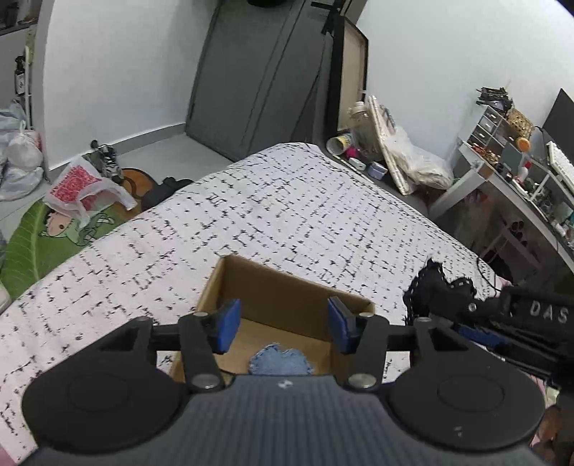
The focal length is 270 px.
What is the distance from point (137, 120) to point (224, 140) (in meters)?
0.511

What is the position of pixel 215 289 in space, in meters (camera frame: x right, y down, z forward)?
(-0.061, 0.044, 0.229)

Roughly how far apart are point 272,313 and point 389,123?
813 mm

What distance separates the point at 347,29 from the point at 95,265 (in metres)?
0.907

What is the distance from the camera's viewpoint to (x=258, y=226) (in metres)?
0.411

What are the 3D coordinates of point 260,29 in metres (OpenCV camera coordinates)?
(-0.113, -1.023, 1.001)

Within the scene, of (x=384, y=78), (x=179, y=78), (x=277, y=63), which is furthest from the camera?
(x=179, y=78)

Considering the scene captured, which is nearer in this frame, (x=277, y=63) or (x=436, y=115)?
(x=436, y=115)

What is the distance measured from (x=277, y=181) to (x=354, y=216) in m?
0.168

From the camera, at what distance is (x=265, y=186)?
0.489 meters

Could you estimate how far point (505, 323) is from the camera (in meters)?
0.086

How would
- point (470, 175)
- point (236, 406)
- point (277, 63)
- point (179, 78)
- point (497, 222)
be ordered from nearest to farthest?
1. point (236, 406)
2. point (470, 175)
3. point (497, 222)
4. point (277, 63)
5. point (179, 78)

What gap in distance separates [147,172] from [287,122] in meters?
0.721

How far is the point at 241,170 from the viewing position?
0.490 meters

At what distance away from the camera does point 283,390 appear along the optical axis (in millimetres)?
57

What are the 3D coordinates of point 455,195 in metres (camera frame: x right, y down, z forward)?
(0.514, -0.132, 0.677)

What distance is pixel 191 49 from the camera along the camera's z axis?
111.3 cm

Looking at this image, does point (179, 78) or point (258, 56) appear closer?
point (258, 56)

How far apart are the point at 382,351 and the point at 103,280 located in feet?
0.979

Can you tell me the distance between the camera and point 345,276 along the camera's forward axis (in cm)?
39.3

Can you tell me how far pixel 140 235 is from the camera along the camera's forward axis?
0.317 metres

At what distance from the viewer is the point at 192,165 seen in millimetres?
1305

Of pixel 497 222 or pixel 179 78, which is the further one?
pixel 179 78
